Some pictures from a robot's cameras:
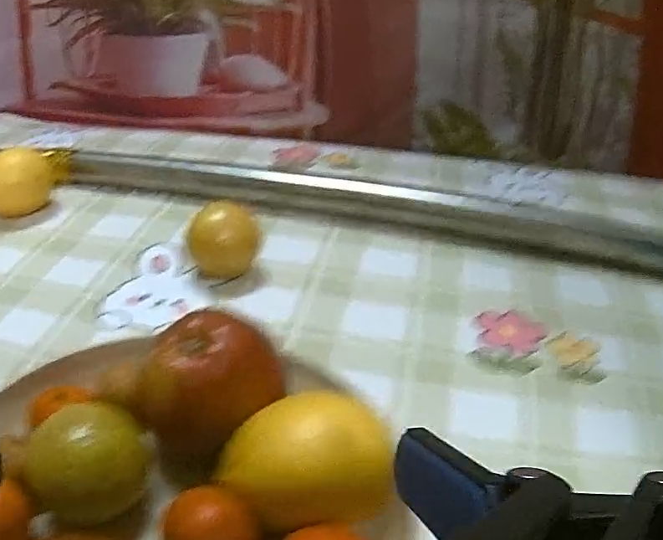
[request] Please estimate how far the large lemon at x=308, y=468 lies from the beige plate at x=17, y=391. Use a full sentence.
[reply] A straight line from the large lemon at x=308, y=468 to the beige plate at x=17, y=391 would be 5.9 inches long.
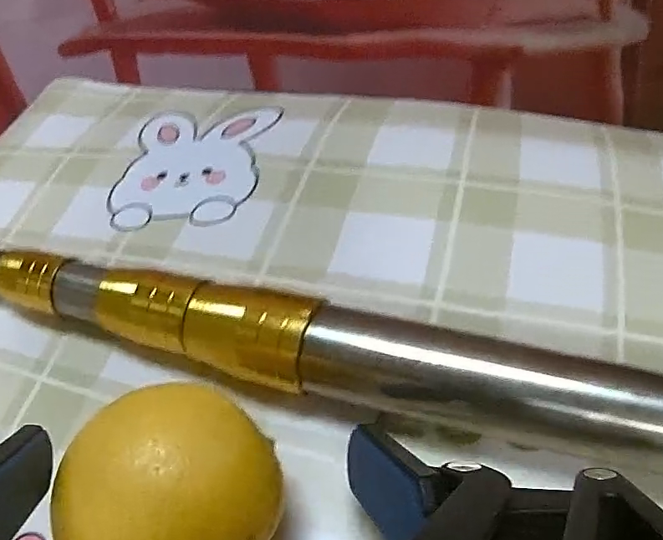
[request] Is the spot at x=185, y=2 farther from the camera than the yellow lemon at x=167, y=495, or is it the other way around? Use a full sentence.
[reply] In terms of distance to the camera, between the spot at x=185, y=2 and the yellow lemon at x=167, y=495 the larger belongs to the spot at x=185, y=2.
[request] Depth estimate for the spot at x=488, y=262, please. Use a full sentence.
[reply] Along the camera's viewing axis, the spot at x=488, y=262 is 8.9 inches out.
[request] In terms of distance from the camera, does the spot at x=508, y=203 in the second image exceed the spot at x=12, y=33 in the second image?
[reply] no
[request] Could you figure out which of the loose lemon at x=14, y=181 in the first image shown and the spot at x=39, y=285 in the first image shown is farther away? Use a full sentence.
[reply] Of the two, the loose lemon at x=14, y=181 in the first image shown and the spot at x=39, y=285 in the first image shown, the farther is the loose lemon at x=14, y=181 in the first image shown.
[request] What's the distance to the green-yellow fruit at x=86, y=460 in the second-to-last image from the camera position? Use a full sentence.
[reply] The green-yellow fruit at x=86, y=460 in the second-to-last image has a depth from the camera of 8.3 inches.
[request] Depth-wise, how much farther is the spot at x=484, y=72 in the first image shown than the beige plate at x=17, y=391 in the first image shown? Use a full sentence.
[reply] Along the viewing axis, the spot at x=484, y=72 in the first image shown lies beyond the beige plate at x=17, y=391 in the first image shown by 18.6 inches.
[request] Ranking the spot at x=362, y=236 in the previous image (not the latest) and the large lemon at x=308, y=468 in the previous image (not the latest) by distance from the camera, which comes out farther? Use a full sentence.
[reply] Depth comparison of the spot at x=362, y=236 in the previous image (not the latest) and the large lemon at x=308, y=468 in the previous image (not the latest): the farther is the spot at x=362, y=236 in the previous image (not the latest).
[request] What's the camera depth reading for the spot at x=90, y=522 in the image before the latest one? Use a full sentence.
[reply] Looking through the camera, the spot at x=90, y=522 in the image before the latest one is about 8.6 inches away.
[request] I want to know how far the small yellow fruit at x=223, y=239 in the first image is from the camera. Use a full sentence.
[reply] The small yellow fruit at x=223, y=239 in the first image is at a depth of 14.7 inches.
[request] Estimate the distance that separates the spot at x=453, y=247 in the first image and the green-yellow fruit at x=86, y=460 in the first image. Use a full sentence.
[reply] The straight-line distance between the spot at x=453, y=247 in the first image and the green-yellow fruit at x=86, y=460 in the first image is 11.5 inches.
